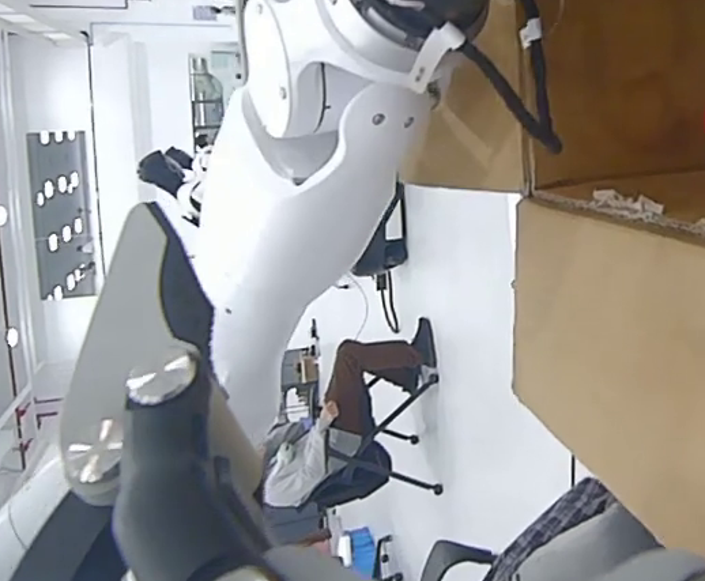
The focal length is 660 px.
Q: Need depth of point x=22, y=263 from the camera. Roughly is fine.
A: The depth is 675 cm.
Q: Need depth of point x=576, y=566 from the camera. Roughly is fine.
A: The depth is 96 cm.
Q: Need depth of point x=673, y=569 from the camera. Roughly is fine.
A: The depth is 6 cm.
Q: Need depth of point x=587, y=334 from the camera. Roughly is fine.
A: The depth is 31 cm.
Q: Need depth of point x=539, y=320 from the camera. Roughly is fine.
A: The depth is 36 cm.
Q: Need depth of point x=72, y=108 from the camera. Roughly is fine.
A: The depth is 654 cm.
